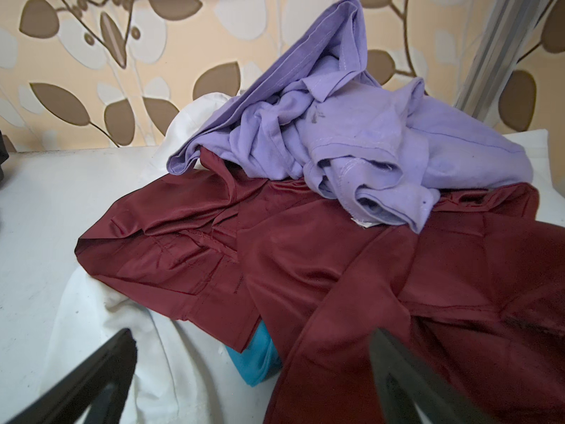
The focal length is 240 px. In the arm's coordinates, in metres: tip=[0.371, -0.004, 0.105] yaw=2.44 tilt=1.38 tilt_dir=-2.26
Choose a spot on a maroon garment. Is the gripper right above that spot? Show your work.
Maroon garment: pixel (328, 264)
Going straight down, the gripper lands at: (259, 415)
Offset right in the image: about 0.058 m
Offset up in the image: about 0.071 m
Image right, in the arm's axes = (cos(yaw), sin(yaw)) = (cos(2.44), sin(2.44)) = (-0.764, 0.645)
Image up, in the arm's axes = (-sin(yaw), cos(yaw)) = (-0.645, -0.764)
Move = offset right * image right + offset up * image up = 0.058 * (-0.764, 0.645) + 0.071 * (-0.645, -0.764) = (-0.090, -0.017) m
Goal = tip + move = (0.371, -0.004) + (-0.090, -0.017) = (0.281, -0.021) m
Distance to move = sqrt((-0.090)^2 + (-0.017)^2) = 0.092 m
Lined up (within 0.02 m)? 0.092 >= 0.02, so no
